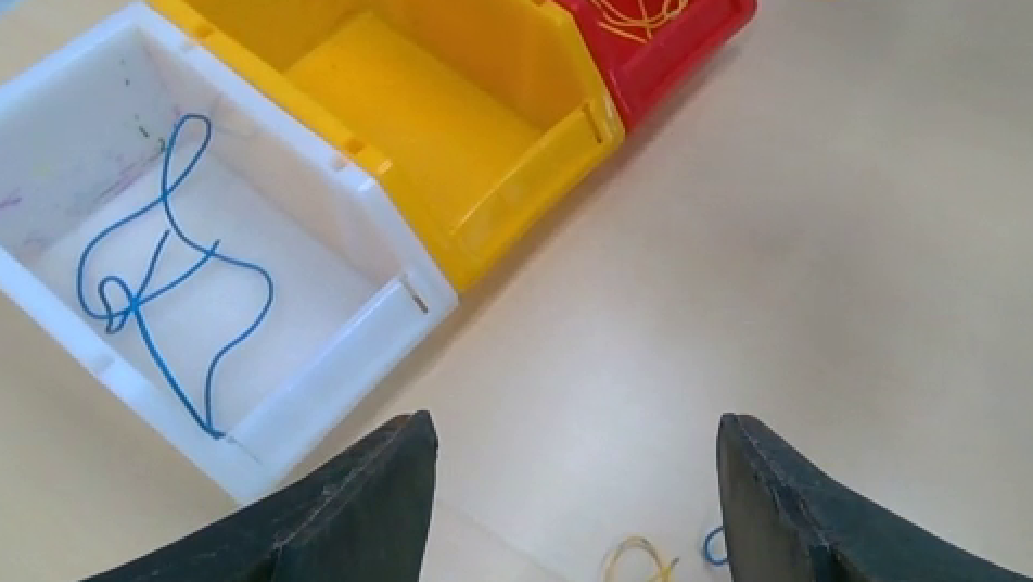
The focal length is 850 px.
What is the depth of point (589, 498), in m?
0.37
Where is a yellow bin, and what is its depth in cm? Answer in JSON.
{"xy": [443, 74], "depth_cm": 45.0}
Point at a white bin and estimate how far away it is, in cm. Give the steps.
Pixel: (20, 181)
Endpoints: (17, 78), (363, 397)
Size in the image = √((363 − 17)² + (397 − 78)²) = 471 px
Physical size ≈ 18.5 cm
Distance = focal length × physical size / size in the image = 850 × 18.5 / 471 = 33.4 cm
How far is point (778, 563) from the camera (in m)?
0.10
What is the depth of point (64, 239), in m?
0.38
